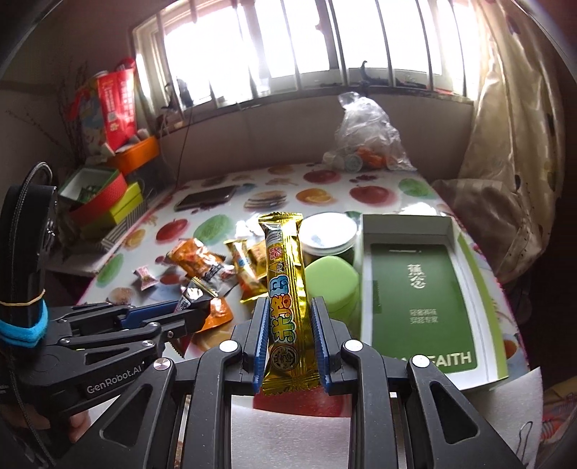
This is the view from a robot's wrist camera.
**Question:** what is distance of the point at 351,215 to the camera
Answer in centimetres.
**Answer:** 37.7 centimetres

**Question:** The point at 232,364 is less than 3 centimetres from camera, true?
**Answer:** nope

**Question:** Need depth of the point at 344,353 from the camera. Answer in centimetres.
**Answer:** 7.5 centimetres

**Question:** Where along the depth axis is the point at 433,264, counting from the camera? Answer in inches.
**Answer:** 9.8 inches

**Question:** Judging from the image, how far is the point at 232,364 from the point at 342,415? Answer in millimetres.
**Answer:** 146 millimetres

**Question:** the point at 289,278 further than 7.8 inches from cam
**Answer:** nope

